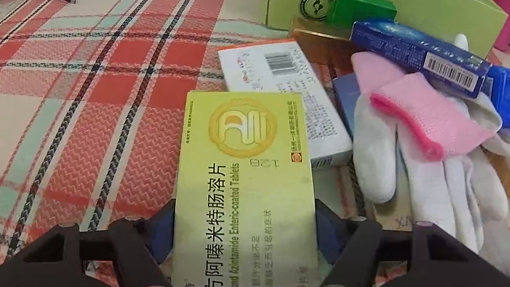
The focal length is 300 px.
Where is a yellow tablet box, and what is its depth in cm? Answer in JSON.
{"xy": [245, 181], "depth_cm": 13.4}
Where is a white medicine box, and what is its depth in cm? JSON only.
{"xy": [318, 117], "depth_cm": 19.2}
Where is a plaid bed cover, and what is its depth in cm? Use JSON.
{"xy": [45, 99], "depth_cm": 20.8}
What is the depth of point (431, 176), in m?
0.135
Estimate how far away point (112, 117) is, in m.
0.202
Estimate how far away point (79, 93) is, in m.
0.216
